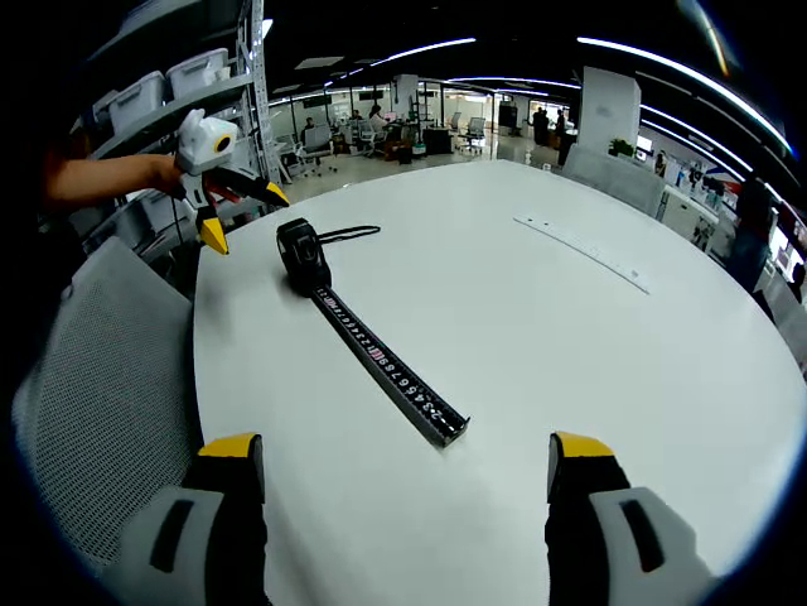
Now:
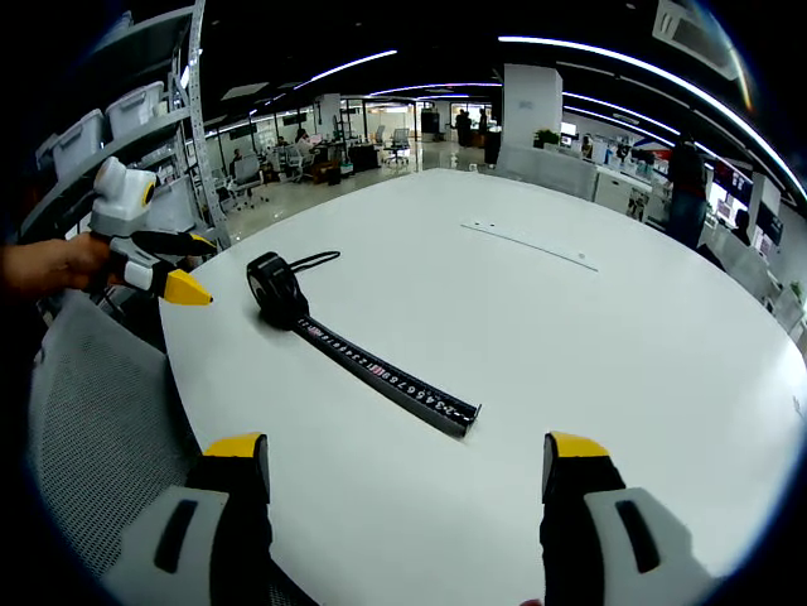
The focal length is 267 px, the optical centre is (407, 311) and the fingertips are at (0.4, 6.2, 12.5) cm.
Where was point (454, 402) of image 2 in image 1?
[444, 406]
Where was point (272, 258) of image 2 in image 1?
[301, 224]
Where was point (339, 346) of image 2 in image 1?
[348, 322]
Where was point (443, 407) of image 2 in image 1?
[430, 409]
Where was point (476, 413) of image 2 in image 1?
[463, 425]
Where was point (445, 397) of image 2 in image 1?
[436, 398]
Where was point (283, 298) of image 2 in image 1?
[303, 265]
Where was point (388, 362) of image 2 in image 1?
[389, 348]
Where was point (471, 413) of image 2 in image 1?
[458, 424]
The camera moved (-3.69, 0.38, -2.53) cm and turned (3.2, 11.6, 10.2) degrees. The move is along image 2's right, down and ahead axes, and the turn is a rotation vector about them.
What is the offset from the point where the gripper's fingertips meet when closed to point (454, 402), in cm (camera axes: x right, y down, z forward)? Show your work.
Match in image 1: (444, 406)
Lens distortion: small
Without the rotation = (444, 406) rotated by (-3.2, -11.6, -10.2) degrees = (408, 418)
Disparity in x = 408 - 454 = -46 px
Pixels from centre = 408 - 407 = 1 px
Depth = (focal length · move right - pixels from centre · move ahead) / disparity = (267 · (-3.69) - 1 · (-2.53)) / (-46) = (-985.23 - (-2.53)) / (-46) = -982.7 / (-46) = 21.4 cm
Right of the camera ≈ 3.9 cm
Down from the camera ≈ 7.6 cm
Offset = (right, down, depth) - fingertips = (3.9, 7.6, 21.4) - (0.4, 6.2, 12.5) = (3.5, 1.4, 8.9) cm
Is that point where the fingertips would close? no
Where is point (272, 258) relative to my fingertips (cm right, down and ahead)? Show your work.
Match in image 1: (301, 224)
Lens distortion: significant, but it mostly cancels in the depth
Without the rotation = (301, 224) rotated by (-3.2, -11.6, -10.2) degrees = (220, 258)
Disparity in x = 220 - 272 = -52 px
Pixels from centre = 220 - 407 = -187 px
Depth = (focal length · move right - pixels from centre · move ahead) / disparity = (267 · (-3.69) - (-187) · (-2.53)) / (-52) = (-985.23 - 473.11) / (-52) = -1458.34 / (-52) = 28.0 cm
Right of the camera ≈ -15.7 cm
Down from the camera ≈ -6.3 cm
Offset = (right, down, depth) - fingertips = (-15.7, -6.3, 28.0) - (0.4, 6.2, 12.5) = (-16.1, -12.5, 15.5) cm
Is that point where the fingertips would close? no
